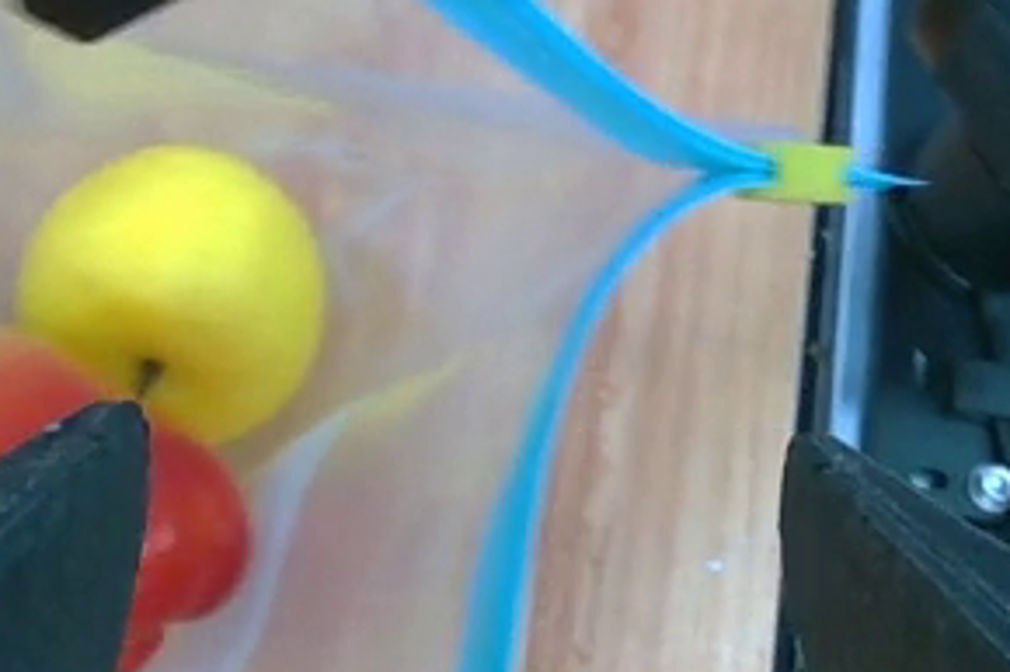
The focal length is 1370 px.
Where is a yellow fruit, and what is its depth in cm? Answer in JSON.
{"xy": [175, 273], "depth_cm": 33.7}
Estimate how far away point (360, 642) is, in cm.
38.4
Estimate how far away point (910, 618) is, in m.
0.102
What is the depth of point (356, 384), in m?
0.413
